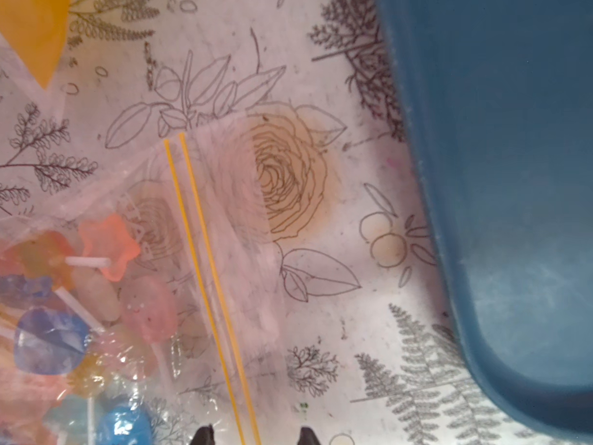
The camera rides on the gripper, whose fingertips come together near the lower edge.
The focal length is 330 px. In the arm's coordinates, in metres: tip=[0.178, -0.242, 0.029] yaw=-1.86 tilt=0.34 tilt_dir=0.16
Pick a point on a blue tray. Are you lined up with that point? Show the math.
Blue tray: pixel (565, 60)
Going straight down, the gripper lands at: (266, 397)
Offset right in the picture ≈ 0.076 m
Offset up in the picture ≈ 0.097 m
Picture right, in the arm's axes = (cos(yaw), sin(yaw)) = (cos(-1.86), sin(-1.86)) = (-0.285, -0.958)
Picture up, in the arm's axes = (-sin(yaw), cos(yaw)) = (0.958, -0.285)
Move = offset right × picture right + offset up × picture up = 0.076 × (-0.285, -0.958) + 0.097 × (0.958, -0.285) = (0.071, -0.100) m
New position = tip + move = (0.178, -0.242) + (0.071, -0.100) = (0.249, -0.342) m
Length of the move = √(0.071² + (-0.100)²) = 0.123 m
Lined up (within 0.02 m)? 0.123 ≥ 0.02, so no
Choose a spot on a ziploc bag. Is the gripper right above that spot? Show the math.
Ziploc bag: pixel (24, 360)
Going straight down, the gripper lands at: (266, 397)
Offset right in the picture ≈ -0.085 m
Offset up in the picture ≈ 0.012 m
Picture right, in the arm's axes = (cos(yaw), sin(yaw)) = (cos(-1.86), sin(-1.86)) = (-0.285, -0.958)
Picture up, in the arm's axes = (-sin(yaw), cos(yaw)) = (0.958, -0.285)
Move = offset right × picture right + offset up × picture up = -0.085 × (-0.285, -0.958) + 0.012 × (0.958, -0.285) = (0.036, 0.078) m
New position = tip + move = (0.178, -0.242) + (0.036, 0.078) = (0.214, -0.164) m
Length of the move = √(0.036² + 0.078²) = 0.086 m
Lined up (within 0.02 m)? 0.086 ≥ 0.02, so no
